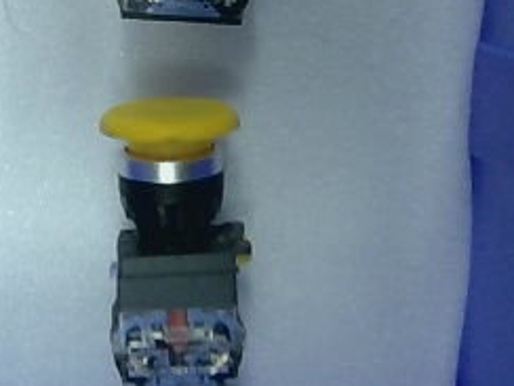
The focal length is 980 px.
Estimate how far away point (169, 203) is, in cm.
26.1
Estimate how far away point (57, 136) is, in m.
0.29
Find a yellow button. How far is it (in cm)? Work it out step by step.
Position in the image: (167, 125)
Edges: (100, 128), (236, 128)
Span in pixels = 236 - 100 = 136 px
Physical span ≈ 3.8 cm
Depth = focal length * physical span / span in pixels = 980 * 3.8 / 136 = 27.4 cm
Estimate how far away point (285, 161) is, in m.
0.29
